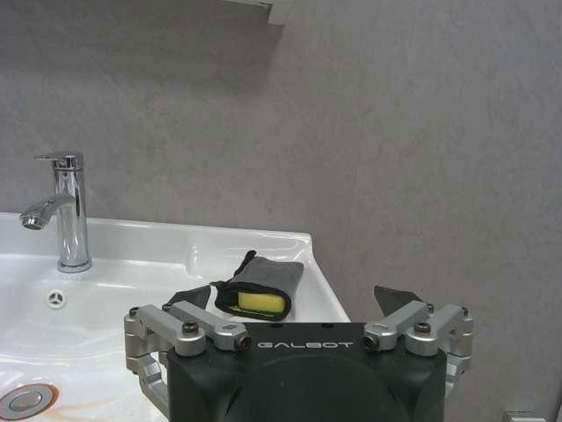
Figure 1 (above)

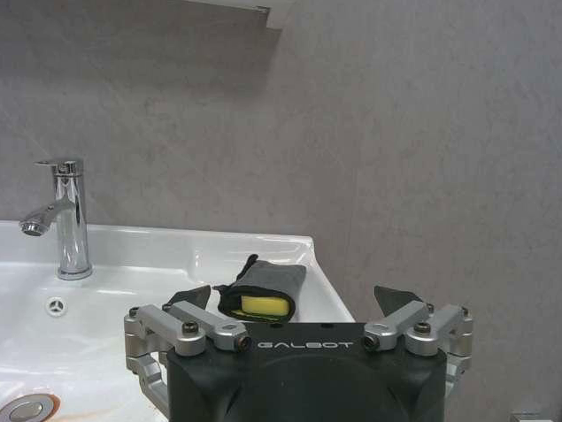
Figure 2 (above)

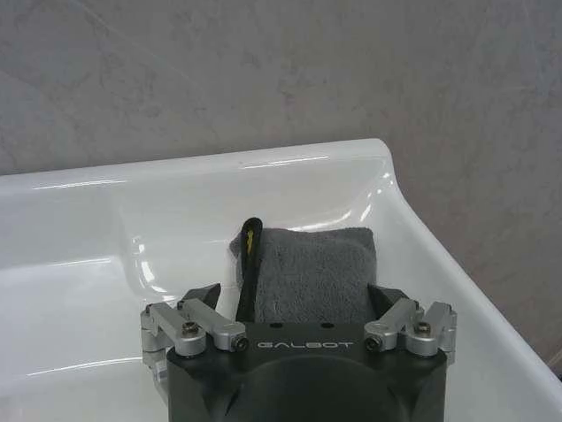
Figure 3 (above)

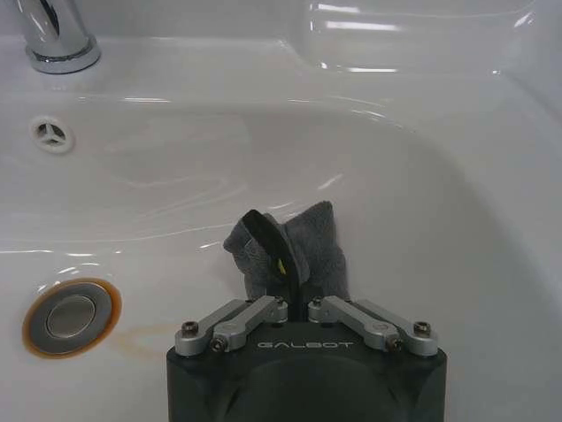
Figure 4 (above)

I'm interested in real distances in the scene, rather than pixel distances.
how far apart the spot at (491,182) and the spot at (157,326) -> 9.7 in
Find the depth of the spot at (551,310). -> 6.0 in
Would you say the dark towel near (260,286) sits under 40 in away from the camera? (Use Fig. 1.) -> yes
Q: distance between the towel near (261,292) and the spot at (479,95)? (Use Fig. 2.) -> 22.5 in
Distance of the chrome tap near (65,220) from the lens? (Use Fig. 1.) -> 21.1 in
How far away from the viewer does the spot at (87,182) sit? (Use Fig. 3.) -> 9.8 in
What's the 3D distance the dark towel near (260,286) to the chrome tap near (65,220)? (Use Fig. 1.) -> 13.0 in
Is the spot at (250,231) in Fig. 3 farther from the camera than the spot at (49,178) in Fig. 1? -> no
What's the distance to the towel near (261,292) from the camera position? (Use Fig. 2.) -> 18.8 in
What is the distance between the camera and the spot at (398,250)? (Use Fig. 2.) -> 28.2 in
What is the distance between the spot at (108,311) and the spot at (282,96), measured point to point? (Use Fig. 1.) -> 18.2 in
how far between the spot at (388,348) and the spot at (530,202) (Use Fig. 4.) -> 5.3 in
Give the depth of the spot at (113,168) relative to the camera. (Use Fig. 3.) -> 10.1 in
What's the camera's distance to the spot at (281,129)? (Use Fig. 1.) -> 25.0 in
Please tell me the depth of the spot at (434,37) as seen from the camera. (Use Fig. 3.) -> 10.8 in
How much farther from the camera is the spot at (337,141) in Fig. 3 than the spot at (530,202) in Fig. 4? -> 4.6 in
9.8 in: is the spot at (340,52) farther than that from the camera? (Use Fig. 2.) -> yes
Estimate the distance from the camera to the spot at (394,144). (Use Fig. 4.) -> 9.2 in
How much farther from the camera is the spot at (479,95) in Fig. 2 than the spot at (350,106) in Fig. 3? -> 15.0 in
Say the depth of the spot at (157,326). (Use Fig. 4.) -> 10.2 in
